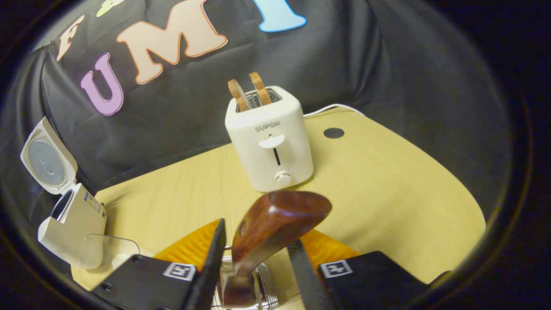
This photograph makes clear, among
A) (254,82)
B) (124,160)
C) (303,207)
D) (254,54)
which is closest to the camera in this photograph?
(303,207)

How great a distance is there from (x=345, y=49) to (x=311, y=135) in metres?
0.43

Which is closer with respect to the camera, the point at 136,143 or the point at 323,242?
the point at 323,242

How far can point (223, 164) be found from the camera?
45.3 cm

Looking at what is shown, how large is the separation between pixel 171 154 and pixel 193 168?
27.7 cm

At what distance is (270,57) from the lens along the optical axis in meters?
0.51

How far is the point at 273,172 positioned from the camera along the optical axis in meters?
0.30

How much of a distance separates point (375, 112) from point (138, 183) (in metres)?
1.00

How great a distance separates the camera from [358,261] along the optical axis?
67 millimetres

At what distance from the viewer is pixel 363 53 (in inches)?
19.14

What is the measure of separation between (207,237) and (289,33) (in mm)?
666

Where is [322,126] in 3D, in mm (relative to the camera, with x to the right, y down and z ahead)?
(144, -98, 496)

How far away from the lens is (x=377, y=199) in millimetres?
252

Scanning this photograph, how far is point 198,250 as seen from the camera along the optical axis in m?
0.08

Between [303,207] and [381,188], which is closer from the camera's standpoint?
[303,207]

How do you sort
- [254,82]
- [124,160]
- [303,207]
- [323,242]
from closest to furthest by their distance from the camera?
[303,207]
[323,242]
[254,82]
[124,160]

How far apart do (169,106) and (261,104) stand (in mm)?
446

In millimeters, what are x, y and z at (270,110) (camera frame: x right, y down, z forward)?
(-6, -77, 251)

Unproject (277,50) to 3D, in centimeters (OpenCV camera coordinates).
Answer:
(1.9, -41.5, 49.5)

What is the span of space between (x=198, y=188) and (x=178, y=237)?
0.15 metres

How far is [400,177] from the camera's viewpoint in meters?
0.27

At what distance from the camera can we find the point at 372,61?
1.653ft

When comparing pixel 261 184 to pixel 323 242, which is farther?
pixel 261 184
